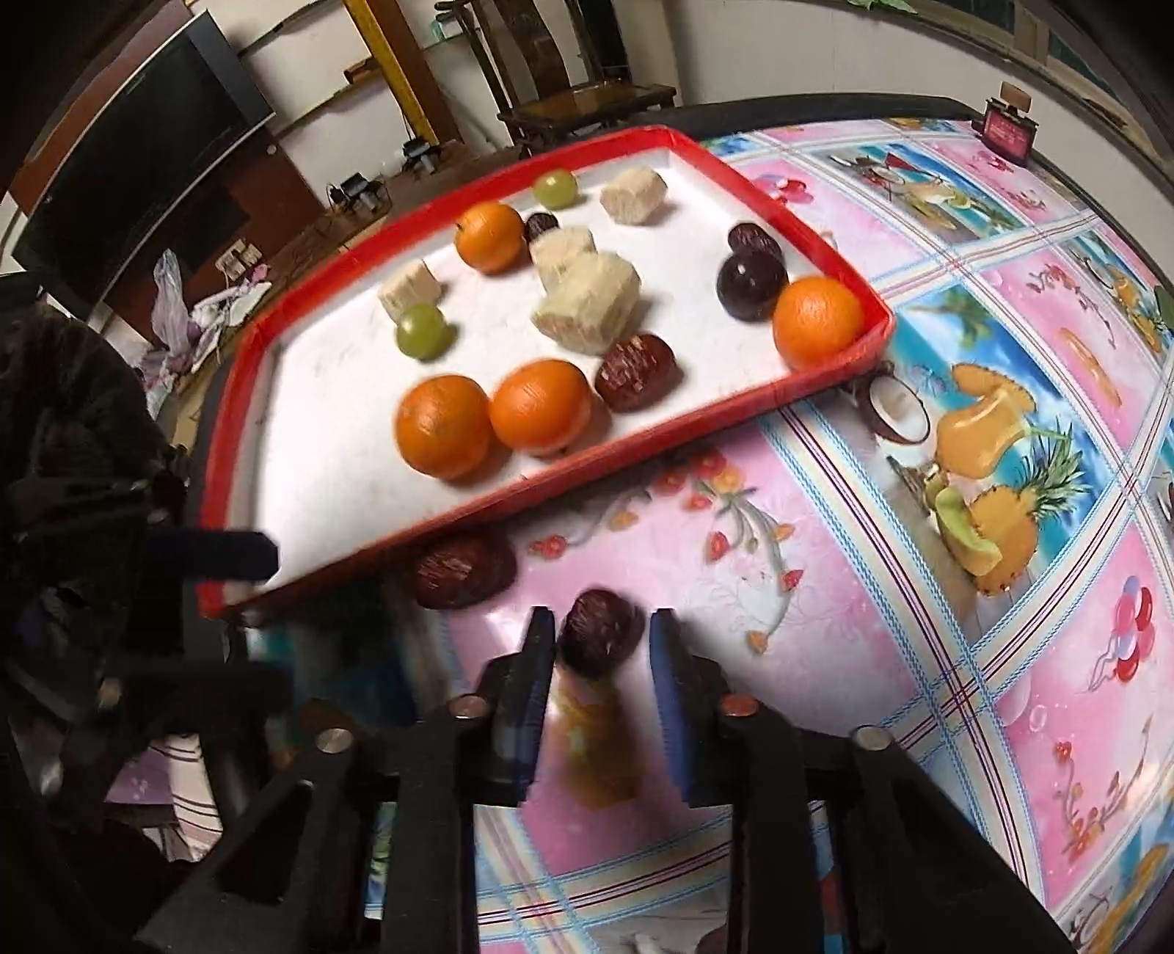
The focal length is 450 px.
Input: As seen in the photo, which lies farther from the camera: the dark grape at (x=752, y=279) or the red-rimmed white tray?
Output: the red-rimmed white tray
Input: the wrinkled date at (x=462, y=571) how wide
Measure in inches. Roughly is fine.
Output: roughly 1 in
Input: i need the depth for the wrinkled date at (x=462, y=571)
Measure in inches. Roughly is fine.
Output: roughly 5 in
